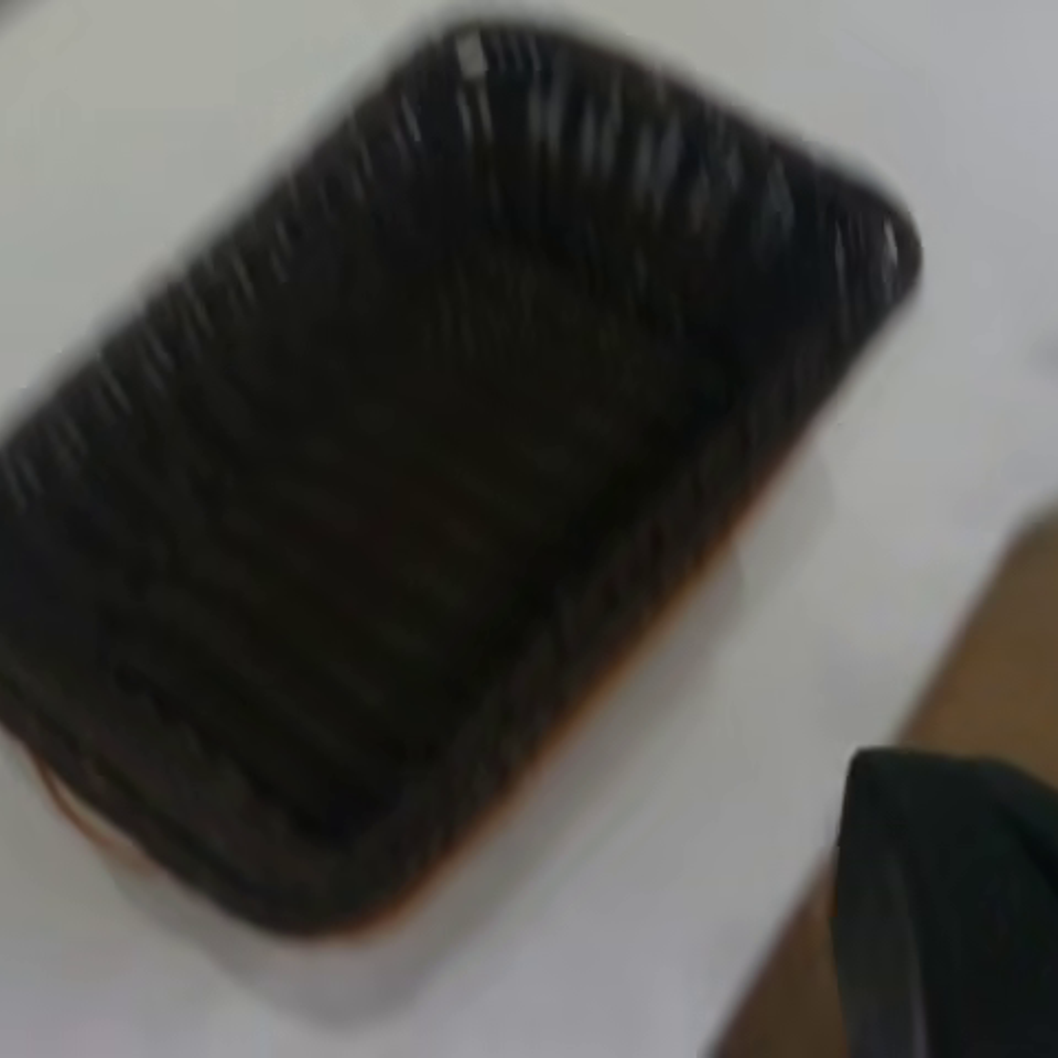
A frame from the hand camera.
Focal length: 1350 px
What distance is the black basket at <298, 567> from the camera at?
The camera is 19.9 in from the black basket at <298, 567>.

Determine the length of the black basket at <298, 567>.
11.9 in end to end.

